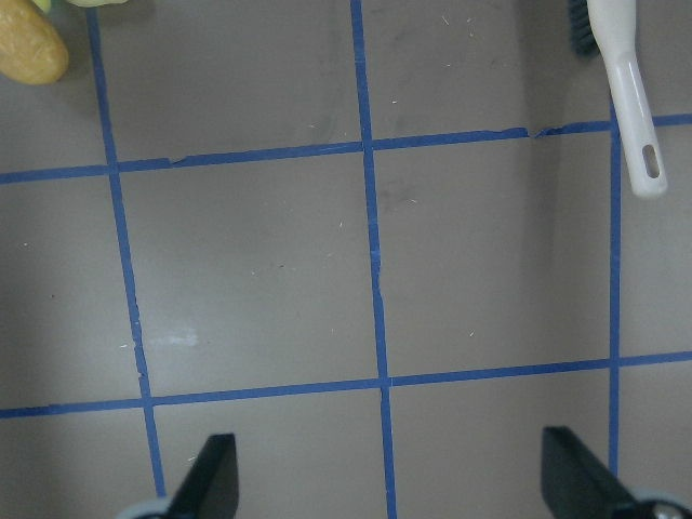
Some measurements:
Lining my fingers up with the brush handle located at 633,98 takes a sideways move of 22 cm to the right.
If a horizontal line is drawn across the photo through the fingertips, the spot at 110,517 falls below it.
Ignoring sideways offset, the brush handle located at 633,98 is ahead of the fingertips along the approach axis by 26 cm.
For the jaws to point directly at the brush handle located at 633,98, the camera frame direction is up.
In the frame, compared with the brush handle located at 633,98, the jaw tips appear lower.
